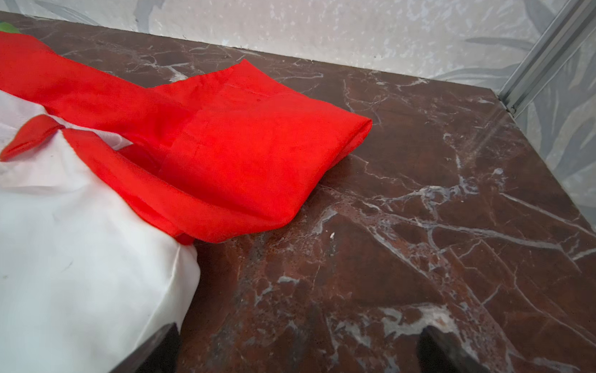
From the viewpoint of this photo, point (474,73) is 40.2 centimeters away.
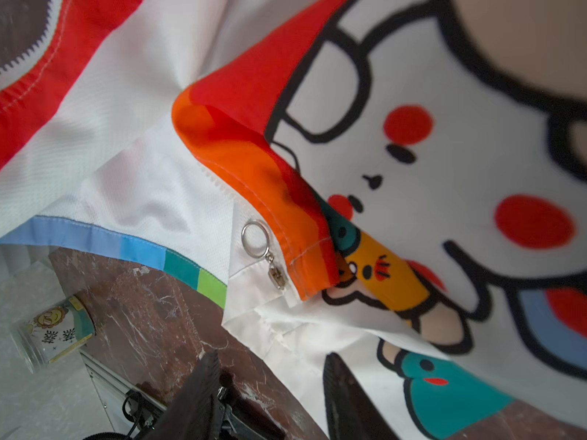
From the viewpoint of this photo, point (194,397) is 6.7 centimeters away.
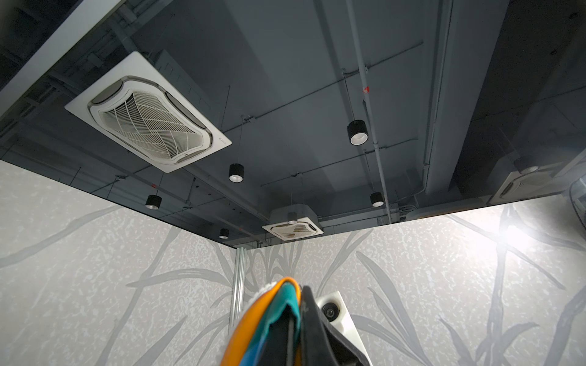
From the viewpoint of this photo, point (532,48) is 218.0 centimeters away.
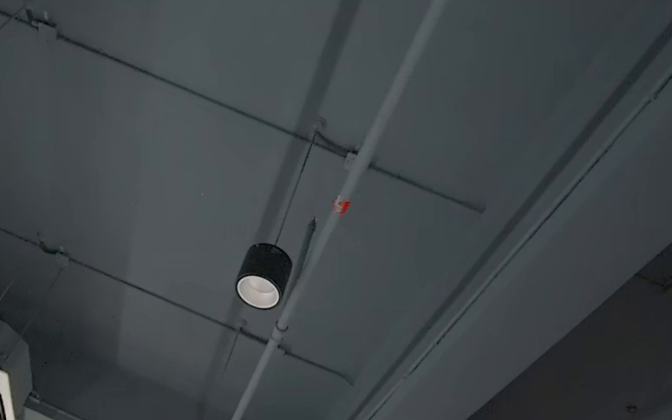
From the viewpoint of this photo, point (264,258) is 200.0 centimeters away.
